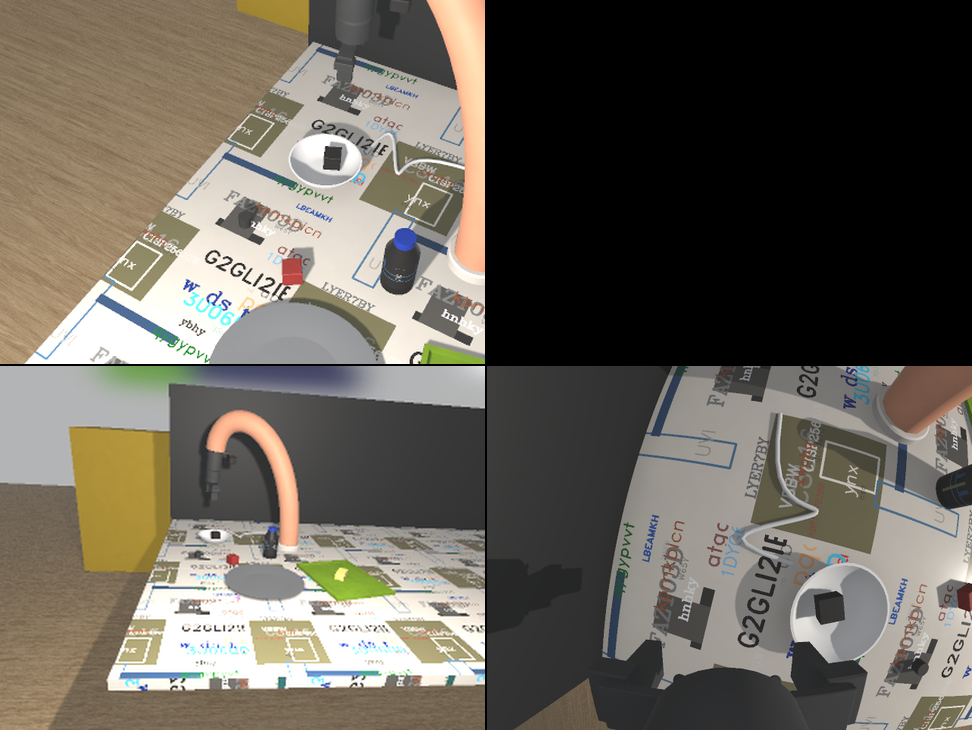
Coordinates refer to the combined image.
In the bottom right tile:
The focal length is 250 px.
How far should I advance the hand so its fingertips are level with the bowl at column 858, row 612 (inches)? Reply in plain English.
The approach-axis offset between the TCP and the bowl at column 858, row 612 is 5.2 inches.
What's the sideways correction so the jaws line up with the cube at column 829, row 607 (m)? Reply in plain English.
The sideways correction needed to align the end effector with the cube at column 829, row 607 is 0.110 meters right.
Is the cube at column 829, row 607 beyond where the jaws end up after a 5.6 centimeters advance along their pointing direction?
Yes
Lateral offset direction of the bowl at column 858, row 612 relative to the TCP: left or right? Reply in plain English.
Horizontally, the bowl at column 858, row 612 is offset from the gripper to the right.
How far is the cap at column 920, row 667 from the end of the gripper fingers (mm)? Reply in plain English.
From the fingertips, the distance to the cap at column 920, row 667 comes to 301 millimeters.
